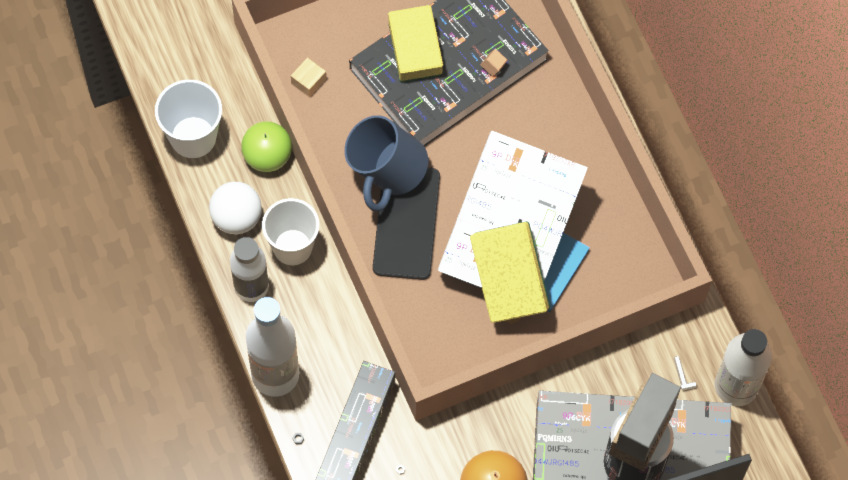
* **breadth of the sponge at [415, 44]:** 0.06 m
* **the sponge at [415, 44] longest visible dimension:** 0.09 m
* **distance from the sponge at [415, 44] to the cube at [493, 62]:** 0.10 m
